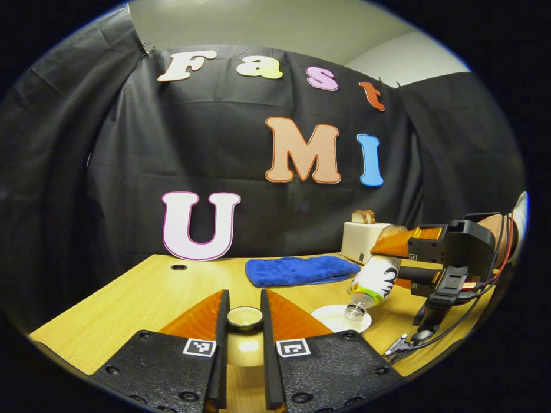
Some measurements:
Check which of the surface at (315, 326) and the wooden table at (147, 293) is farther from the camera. In this photo, of the surface at (315, 326) and the wooden table at (147, 293), the more distant one is the wooden table at (147, 293).
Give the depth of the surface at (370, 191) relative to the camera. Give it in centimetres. From where the picture was taken, the surface at (370, 191) is about 93.7 centimetres away.
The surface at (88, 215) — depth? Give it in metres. The distance from the camera to the surface at (88, 215) is 0.439 metres.
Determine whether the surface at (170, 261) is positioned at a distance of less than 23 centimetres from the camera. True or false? False
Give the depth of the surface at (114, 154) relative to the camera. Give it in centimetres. From the lens, the surface at (114, 154) is about 53.4 centimetres away.
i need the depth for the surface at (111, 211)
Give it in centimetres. From where the picture was taken, the surface at (111, 211) is about 51.4 centimetres away.
